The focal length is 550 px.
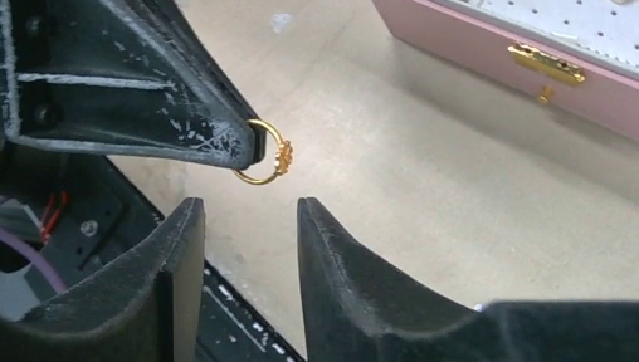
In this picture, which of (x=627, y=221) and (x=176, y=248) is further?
(x=627, y=221)

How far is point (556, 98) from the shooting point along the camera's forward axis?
328 millimetres

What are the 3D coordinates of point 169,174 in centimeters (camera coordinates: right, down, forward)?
(-12.4, -0.6, 43.6)

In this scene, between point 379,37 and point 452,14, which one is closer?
point 452,14

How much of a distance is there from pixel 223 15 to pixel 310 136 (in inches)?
5.51

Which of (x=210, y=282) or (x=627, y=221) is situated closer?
(x=627, y=221)

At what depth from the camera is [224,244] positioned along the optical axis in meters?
0.41

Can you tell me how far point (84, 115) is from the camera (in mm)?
176

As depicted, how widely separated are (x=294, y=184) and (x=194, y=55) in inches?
9.04

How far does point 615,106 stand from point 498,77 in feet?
0.24

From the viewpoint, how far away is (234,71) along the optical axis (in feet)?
1.42

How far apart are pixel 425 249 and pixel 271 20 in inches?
8.46

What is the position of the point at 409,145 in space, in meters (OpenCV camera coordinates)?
(0.058, -0.024, 0.371)

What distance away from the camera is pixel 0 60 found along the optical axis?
0.526 ft

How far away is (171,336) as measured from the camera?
0.09m

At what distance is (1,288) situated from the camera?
0.47 meters

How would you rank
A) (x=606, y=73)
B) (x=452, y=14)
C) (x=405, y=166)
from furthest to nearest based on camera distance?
1. (x=405, y=166)
2. (x=452, y=14)
3. (x=606, y=73)

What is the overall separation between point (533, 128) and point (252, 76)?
206mm

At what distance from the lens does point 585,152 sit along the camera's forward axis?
33.3 centimetres

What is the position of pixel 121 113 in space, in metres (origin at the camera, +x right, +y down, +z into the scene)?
(-0.066, -0.022, 0.174)

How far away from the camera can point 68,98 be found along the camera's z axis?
175mm

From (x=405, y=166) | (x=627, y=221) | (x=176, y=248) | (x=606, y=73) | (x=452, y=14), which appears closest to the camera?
(x=176, y=248)

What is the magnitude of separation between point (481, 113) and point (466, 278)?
10.3 centimetres
